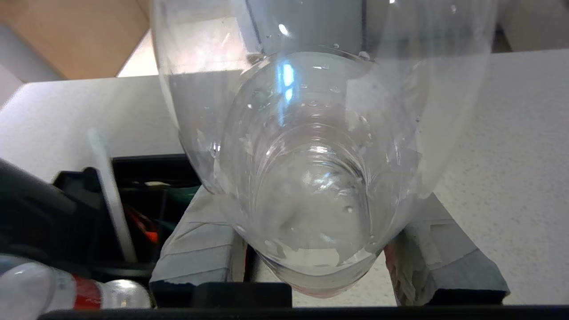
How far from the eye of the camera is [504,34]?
1427mm

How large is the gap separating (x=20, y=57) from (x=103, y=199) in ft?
6.411

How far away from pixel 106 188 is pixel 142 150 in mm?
152

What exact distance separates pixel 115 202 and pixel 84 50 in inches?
82.88

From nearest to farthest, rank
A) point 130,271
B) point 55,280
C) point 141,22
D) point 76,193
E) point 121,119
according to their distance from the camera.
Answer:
1. point 55,280
2. point 130,271
3. point 76,193
4. point 121,119
5. point 141,22

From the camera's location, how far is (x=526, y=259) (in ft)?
0.913

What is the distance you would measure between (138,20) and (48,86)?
2.082 metres

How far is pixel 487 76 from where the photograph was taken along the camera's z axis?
1.354ft

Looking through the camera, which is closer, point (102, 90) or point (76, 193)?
point (76, 193)

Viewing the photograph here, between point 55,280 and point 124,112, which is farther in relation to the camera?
point 124,112

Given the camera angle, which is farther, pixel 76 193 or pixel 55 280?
pixel 76 193

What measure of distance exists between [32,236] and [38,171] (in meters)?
0.274

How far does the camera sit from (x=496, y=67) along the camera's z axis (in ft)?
1.369

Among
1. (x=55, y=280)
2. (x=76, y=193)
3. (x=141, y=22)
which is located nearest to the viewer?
(x=55, y=280)

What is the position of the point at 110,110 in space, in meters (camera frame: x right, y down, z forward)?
(-0.335, -0.100, 0.543)

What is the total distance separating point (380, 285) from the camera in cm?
29.1

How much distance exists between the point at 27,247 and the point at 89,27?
2.220 metres

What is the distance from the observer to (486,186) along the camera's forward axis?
1.067 ft

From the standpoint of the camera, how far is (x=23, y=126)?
57.6 centimetres

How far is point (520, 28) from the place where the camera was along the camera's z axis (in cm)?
128.7

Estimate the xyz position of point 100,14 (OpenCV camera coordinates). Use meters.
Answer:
(-1.310, -1.042, 2.006)

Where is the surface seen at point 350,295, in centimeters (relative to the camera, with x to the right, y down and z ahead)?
(6.5, 13.6, 29.4)

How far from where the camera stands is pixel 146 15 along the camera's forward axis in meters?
2.409
